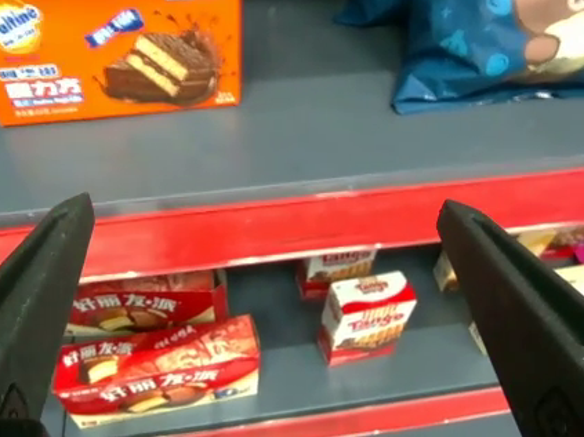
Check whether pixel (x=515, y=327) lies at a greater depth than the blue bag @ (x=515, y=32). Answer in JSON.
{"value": false}
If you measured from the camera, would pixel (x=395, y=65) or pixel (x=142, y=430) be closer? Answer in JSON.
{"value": "pixel (x=395, y=65)"}
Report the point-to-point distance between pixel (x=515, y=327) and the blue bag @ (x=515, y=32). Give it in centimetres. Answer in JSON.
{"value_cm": 29.3}
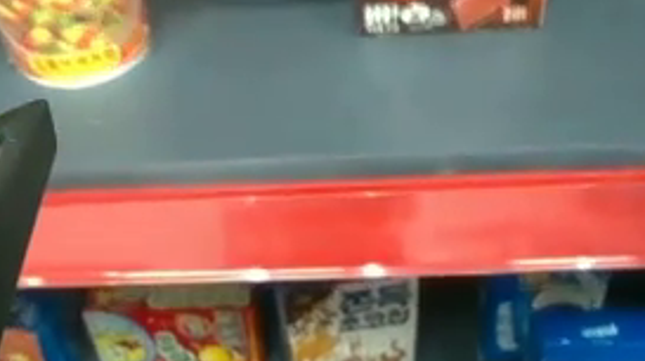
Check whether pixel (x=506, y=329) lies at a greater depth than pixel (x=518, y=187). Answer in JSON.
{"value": true}
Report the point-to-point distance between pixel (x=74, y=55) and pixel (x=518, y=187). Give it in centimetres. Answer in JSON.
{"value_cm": 20.3}
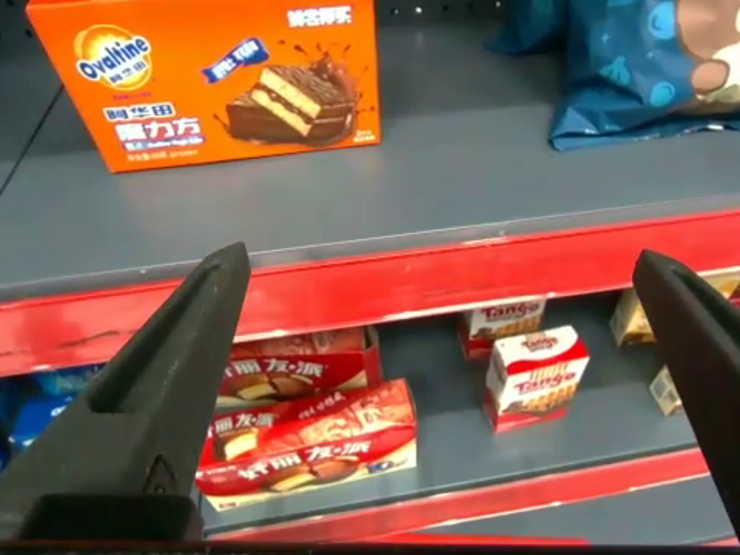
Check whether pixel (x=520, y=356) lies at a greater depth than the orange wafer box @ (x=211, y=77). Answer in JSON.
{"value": true}
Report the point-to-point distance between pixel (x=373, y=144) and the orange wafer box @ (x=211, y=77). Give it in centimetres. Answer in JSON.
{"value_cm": 11.3}
